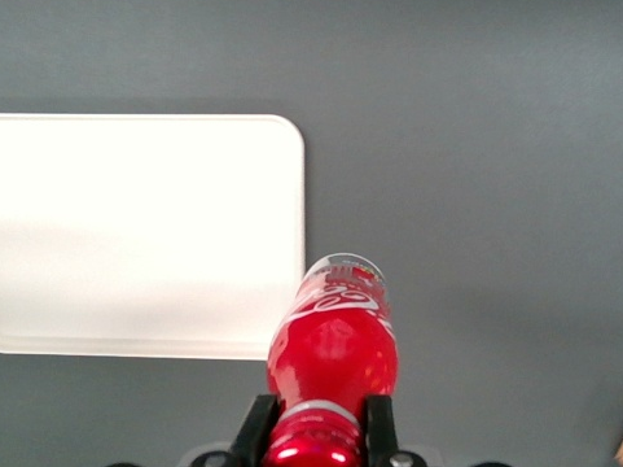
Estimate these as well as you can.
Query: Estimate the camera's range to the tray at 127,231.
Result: Maybe 54.3 cm.
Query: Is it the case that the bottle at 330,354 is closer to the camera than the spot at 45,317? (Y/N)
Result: Y
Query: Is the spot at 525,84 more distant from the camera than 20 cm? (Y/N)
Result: Y
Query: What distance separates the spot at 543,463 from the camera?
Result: It's roughly 53.8 cm from the lens.
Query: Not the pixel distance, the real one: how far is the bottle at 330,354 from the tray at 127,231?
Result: Best guess: 42.9 cm.
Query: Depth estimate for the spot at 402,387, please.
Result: About 54.1 cm from the camera.
